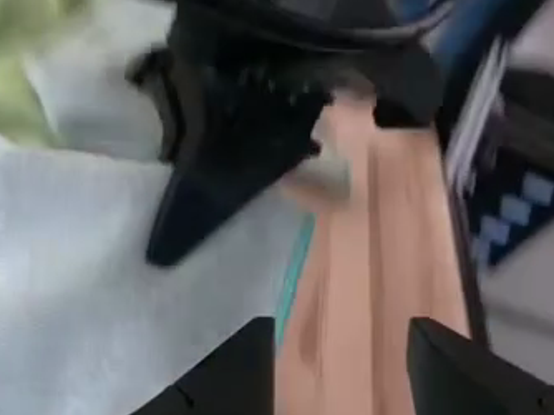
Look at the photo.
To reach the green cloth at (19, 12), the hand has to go left.
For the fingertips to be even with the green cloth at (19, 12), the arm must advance 361 mm.
